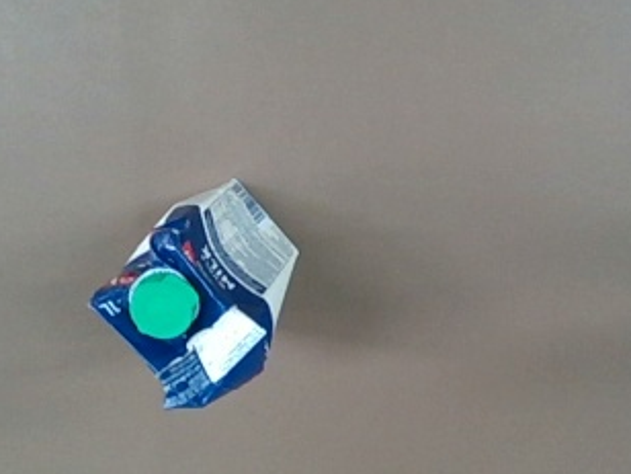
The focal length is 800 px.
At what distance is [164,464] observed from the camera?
609 mm

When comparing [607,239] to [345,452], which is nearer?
[607,239]

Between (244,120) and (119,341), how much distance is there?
0.617 feet

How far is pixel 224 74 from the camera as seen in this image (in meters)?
0.552

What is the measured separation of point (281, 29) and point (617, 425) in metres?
0.382

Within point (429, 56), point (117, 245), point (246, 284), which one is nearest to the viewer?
point (246, 284)

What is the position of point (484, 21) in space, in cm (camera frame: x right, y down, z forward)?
(11.6, -14.7, 53.7)

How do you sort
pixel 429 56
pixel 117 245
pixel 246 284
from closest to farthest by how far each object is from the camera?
1. pixel 246 284
2. pixel 429 56
3. pixel 117 245

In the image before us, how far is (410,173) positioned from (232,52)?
14.9 centimetres

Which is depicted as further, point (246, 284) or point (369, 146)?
point (369, 146)

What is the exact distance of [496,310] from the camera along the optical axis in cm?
57.5

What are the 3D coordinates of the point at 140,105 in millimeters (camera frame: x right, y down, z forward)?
(-121, -91, 559)

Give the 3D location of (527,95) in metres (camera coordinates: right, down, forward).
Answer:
(0.148, -0.098, 0.545)

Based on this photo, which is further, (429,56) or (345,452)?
(345,452)

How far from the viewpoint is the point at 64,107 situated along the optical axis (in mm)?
561

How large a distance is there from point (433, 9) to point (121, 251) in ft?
0.910

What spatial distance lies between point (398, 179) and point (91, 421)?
0.294 m

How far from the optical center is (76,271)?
58.3 centimetres

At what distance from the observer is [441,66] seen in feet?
1.786

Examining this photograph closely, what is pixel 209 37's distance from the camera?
0.548 m

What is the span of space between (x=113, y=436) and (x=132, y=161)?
0.686 ft

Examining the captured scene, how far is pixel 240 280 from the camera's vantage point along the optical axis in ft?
1.496

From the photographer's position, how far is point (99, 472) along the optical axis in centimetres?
61.2
